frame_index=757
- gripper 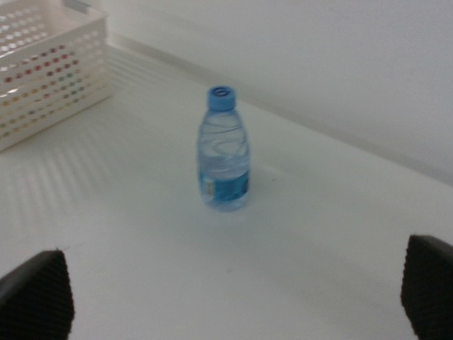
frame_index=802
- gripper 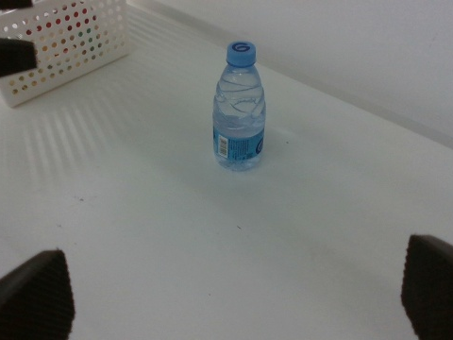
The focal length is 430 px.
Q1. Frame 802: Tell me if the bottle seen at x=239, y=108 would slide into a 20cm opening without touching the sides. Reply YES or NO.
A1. YES

